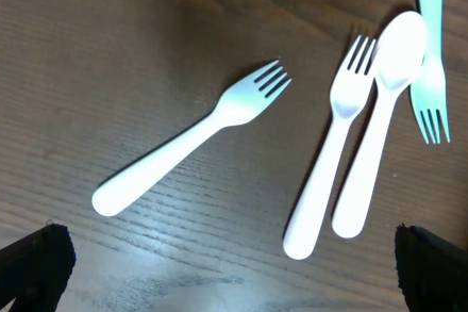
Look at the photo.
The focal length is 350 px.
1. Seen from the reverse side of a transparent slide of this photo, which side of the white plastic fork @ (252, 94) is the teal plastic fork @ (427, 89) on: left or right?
left
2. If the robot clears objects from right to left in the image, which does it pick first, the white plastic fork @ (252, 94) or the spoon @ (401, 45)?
the spoon
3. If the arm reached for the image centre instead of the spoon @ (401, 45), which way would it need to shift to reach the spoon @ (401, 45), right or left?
right
